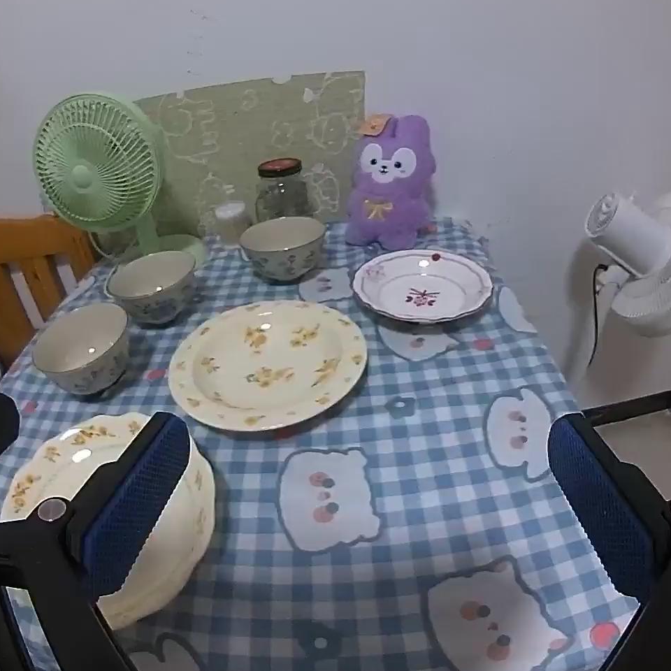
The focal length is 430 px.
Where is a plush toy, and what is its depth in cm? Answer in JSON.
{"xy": [389, 203], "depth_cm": 66.9}
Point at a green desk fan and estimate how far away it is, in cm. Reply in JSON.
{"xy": [98, 166], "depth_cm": 47.8}
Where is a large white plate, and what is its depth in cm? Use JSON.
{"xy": [272, 364], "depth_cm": 47.1}
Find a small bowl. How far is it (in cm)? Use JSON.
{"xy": [82, 349], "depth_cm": 42.3}
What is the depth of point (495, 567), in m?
0.262
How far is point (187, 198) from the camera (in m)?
0.738
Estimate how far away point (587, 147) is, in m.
0.722
